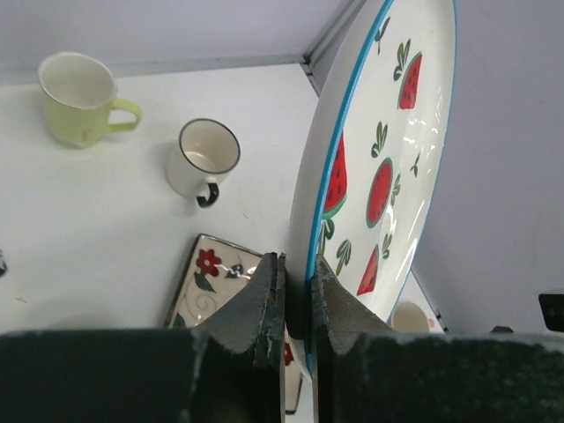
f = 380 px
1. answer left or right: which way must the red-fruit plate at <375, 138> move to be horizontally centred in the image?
left
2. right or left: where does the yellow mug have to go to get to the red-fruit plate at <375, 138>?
right
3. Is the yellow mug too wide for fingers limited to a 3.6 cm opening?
Yes
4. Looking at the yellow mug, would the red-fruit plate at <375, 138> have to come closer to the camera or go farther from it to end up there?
farther
